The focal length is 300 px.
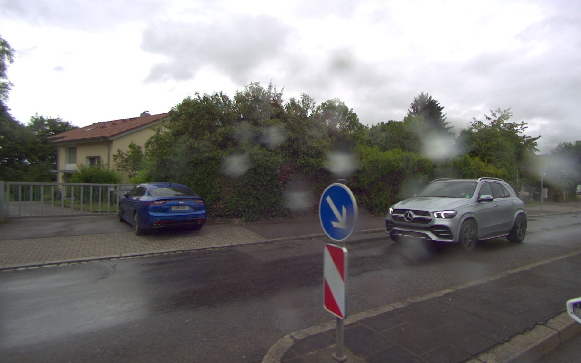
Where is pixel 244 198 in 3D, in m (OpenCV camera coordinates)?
(-1.73, 0.51, 10.63)

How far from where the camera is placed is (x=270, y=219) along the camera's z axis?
1080 centimetres

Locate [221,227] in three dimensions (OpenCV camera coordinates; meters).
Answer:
(-2.24, 1.30, 9.35)

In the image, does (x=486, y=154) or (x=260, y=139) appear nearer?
(x=260, y=139)

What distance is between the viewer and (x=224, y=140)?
10.9 meters

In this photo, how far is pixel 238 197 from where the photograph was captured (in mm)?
10586

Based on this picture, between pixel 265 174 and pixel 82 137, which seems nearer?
pixel 265 174

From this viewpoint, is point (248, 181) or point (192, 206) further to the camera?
point (248, 181)

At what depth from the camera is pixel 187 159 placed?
1113 cm

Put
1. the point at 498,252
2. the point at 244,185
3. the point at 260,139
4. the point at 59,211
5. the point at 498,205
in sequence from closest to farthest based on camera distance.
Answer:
the point at 498,252
the point at 498,205
the point at 244,185
the point at 260,139
the point at 59,211

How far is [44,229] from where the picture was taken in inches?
317

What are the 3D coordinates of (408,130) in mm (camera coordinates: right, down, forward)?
(10582, -4681, 27351)

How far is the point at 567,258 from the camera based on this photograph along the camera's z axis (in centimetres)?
550

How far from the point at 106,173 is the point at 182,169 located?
10.8m

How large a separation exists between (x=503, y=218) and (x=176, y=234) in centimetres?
885

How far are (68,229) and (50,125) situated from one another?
6077 centimetres

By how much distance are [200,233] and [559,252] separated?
27.3 ft

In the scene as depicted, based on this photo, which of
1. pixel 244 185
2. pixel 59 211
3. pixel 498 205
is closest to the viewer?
pixel 498 205

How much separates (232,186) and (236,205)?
2.14 ft

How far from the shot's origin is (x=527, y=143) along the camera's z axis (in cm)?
3581

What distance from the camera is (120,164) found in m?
22.7

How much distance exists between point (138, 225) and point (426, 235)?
7.52m

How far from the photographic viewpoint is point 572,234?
9.22 metres
